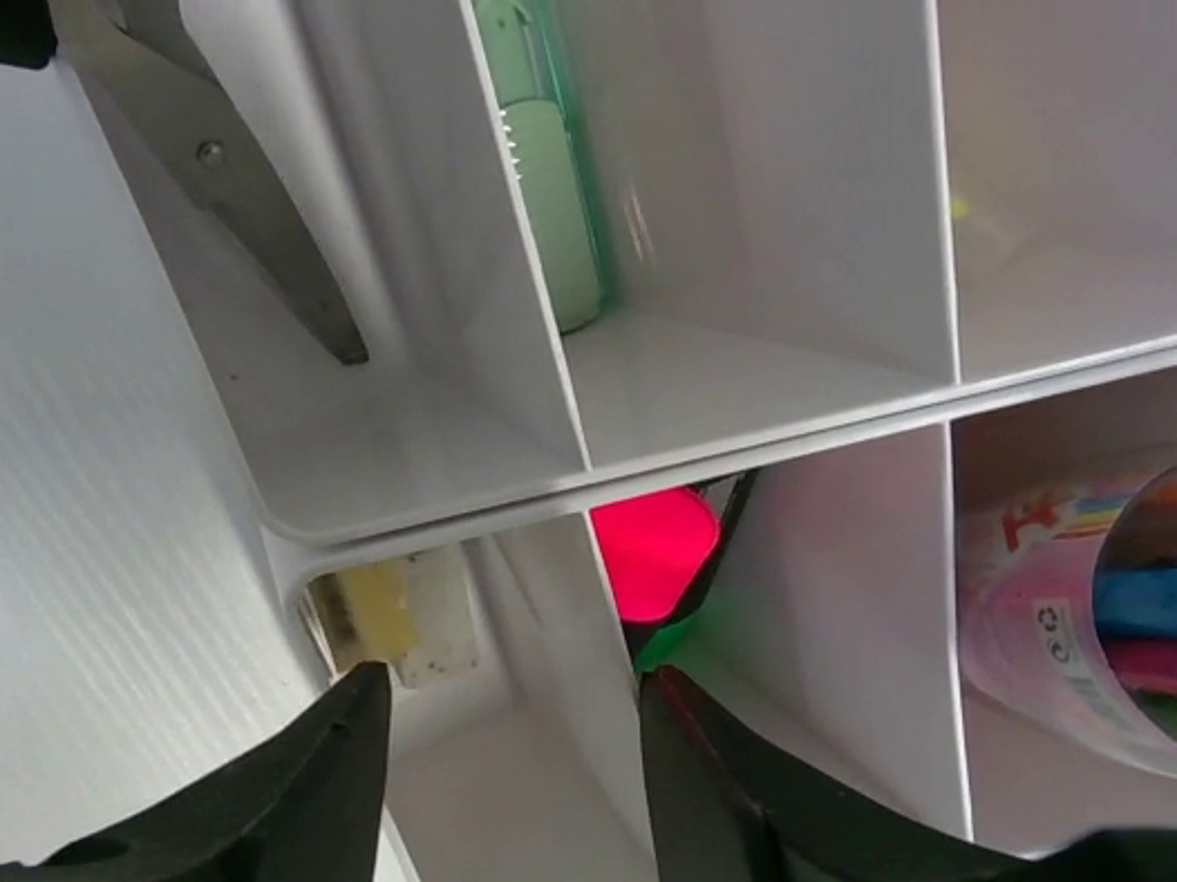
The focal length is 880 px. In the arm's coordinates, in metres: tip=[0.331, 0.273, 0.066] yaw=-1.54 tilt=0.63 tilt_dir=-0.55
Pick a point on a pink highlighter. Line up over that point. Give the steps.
Pink highlighter: pixel (656, 549)
Spot straight below the gripper: (394, 531)
Offset right in the image: about 0.026 m
Offset up in the image: about 0.019 m, ignoring height (the point only appears below the landing spot because of the viewpoint)
Image right, in the arm's axes = (cos(yaw), sin(yaw)) = (cos(-1.54), sin(-1.54)) = (0.031, -1.000)
Image up, in the arm's axes = (-sin(yaw), cos(yaw)) = (1.000, 0.031)
Move = offset right * image right + offset up * image up = 0.026 * (0.031, -1.000) + 0.019 * (1.000, 0.031) = (0.020, -0.025) m
New position = tip + move = (0.331, 0.273) + (0.020, -0.025) = (0.351, 0.248) m
Length of the move = sqrt(0.020^2 + (-0.025)^2) = 0.032 m
Lined up to begin with (within 0.02 m)? 0.032 >= 0.02, so no
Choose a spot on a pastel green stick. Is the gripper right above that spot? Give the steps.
Pastel green stick: pixel (549, 157)
Spot straight below the gripper: (394, 531)
Offset right in the image: about 0.037 m
Offset up in the image: about 0.086 m
Image right, in the arm's axes = (cos(yaw), sin(yaw)) = (cos(-1.54), sin(-1.54)) = (0.031, -1.000)
Image up, in the arm's axes = (-sin(yaw), cos(yaw)) = (1.000, 0.031)
Move = offset right * image right + offset up * image up = 0.037 * (0.031, -1.000) + 0.086 * (1.000, 0.031) = (0.087, -0.034) m
New position = tip + move = (0.331, 0.273) + (0.087, -0.034) = (0.418, 0.239) m
Length of the move = sqrt(0.087^2 + (-0.034)^2) = 0.093 m
Lined up (within 0.02 m)? 0.093 >= 0.02, so no
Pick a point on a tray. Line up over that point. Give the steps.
Tray: pixel (761, 370)
Spot straight below the gripper: (394, 531)
Offset right in the image: about 0.045 m
Offset up in the image: about 0.048 m
Image right, in the arm's axes = (cos(yaw), sin(yaw)) = (cos(-1.54), sin(-1.54)) = (0.031, -1.000)
Image up, in the arm's axes = (-sin(yaw), cos(yaw)) = (1.000, 0.031)
Move = offset right * image right + offset up * image up = 0.045 * (0.031, -1.000) + 0.048 * (1.000, 0.031) = (0.049, -0.044) m
New position = tip + move = (0.331, 0.273) + (0.049, -0.044) = (0.380, 0.229) m
Length of the move = sqrt(0.049^2 + (-0.044)^2) = 0.066 m
Lined up to begin with (within 0.02 m)? 0.066 >= 0.02, so no
